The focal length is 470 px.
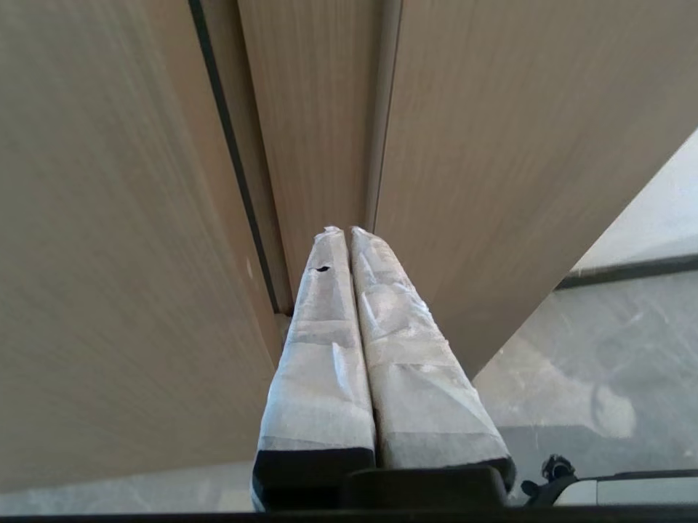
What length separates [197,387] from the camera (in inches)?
14.89

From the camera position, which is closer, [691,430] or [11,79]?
[11,79]

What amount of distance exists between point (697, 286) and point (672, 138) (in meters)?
0.756

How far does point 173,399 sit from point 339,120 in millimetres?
289

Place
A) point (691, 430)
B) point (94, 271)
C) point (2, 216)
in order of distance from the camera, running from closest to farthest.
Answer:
point (2, 216), point (94, 271), point (691, 430)

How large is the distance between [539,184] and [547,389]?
0.586 m

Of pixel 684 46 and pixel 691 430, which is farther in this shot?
pixel 691 430

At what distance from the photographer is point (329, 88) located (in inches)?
8.50

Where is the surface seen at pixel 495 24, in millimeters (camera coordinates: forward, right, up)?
(192, 57, 93)

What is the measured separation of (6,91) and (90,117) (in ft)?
0.073

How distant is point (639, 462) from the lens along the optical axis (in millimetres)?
731

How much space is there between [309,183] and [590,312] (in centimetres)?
74.2

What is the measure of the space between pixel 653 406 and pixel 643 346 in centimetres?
10.2

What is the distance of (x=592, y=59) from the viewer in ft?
0.710

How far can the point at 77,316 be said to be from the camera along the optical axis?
0.238 meters

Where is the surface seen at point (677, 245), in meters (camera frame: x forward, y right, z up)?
(0.826, 0.541, 0.027)

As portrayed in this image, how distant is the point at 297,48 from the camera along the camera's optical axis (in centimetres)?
19.7

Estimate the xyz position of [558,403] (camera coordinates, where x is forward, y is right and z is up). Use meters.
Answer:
(0.771, 0.328, -0.225)

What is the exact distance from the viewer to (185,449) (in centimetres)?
58.8

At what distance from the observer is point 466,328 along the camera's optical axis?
1.674 ft

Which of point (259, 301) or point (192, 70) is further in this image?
point (259, 301)

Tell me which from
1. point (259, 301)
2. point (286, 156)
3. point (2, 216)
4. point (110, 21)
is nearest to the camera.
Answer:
point (110, 21)

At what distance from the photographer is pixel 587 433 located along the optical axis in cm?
74.9
